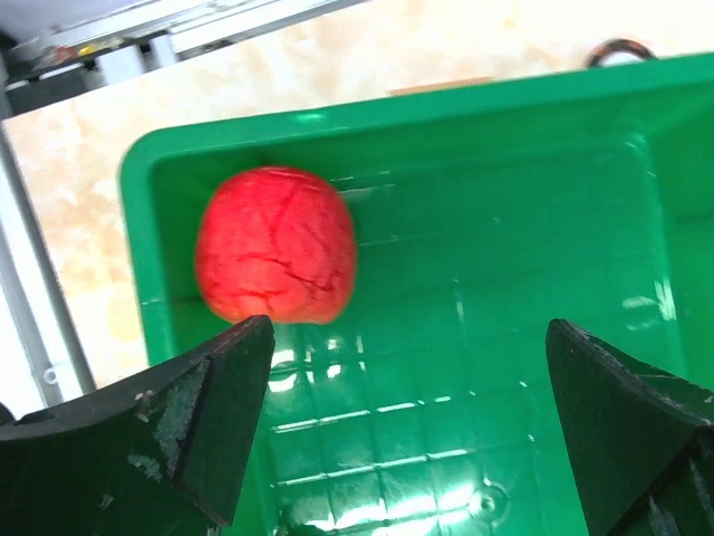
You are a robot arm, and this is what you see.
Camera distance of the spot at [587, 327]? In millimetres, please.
~231 millimetres
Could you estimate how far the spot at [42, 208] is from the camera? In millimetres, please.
~248 millimetres
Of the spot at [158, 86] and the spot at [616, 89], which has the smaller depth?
the spot at [616, 89]
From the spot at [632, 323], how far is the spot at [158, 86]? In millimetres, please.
~263 millimetres
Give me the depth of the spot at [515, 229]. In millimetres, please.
~233 millimetres
